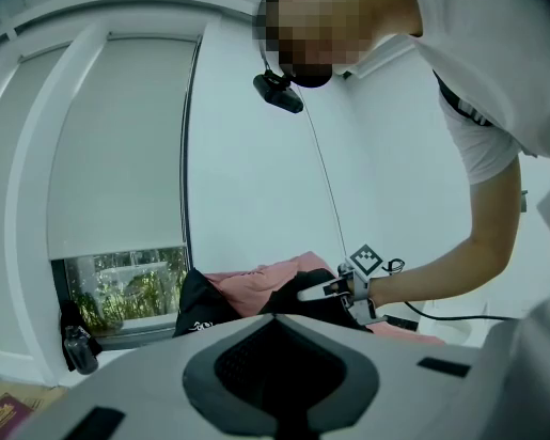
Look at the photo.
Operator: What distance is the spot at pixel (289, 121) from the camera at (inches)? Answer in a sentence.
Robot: The camera is separated from the spot at pixel (289, 121) by 35.0 inches.
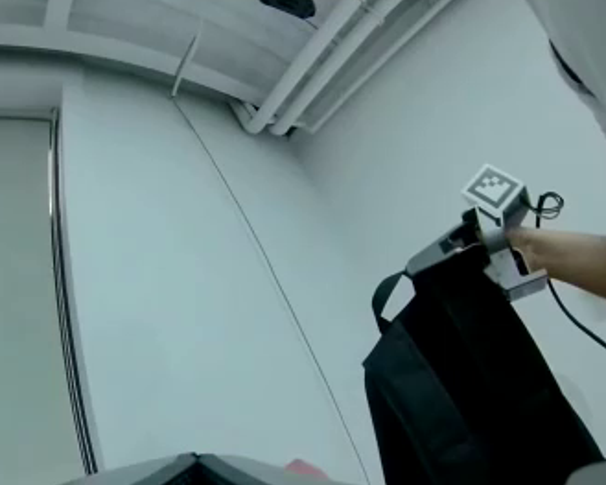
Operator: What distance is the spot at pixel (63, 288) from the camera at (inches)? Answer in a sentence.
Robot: The camera is separated from the spot at pixel (63, 288) by 25.2 inches.
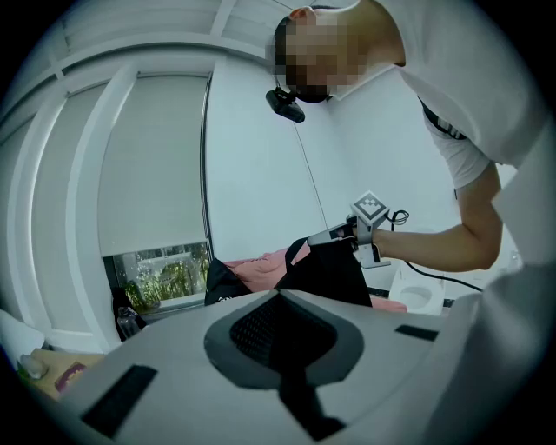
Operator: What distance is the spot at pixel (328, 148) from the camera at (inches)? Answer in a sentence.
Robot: The camera is separated from the spot at pixel (328, 148) by 47.1 inches.
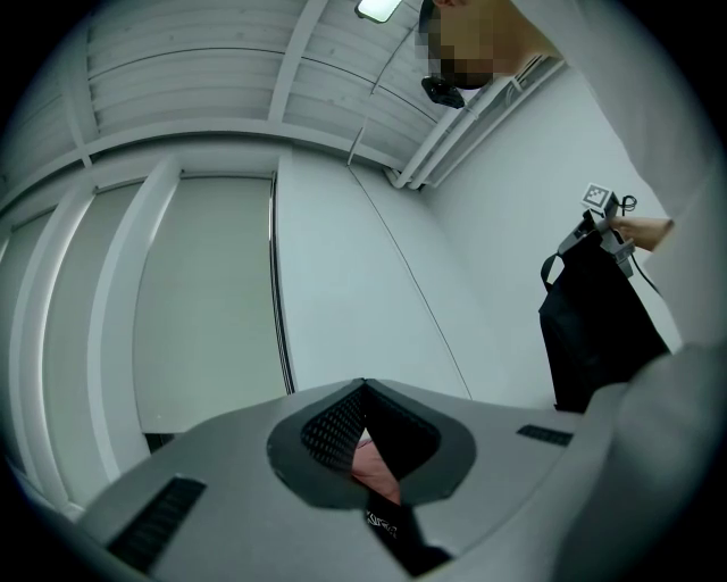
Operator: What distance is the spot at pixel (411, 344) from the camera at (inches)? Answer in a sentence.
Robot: The camera is separated from the spot at pixel (411, 344) by 33.4 inches.
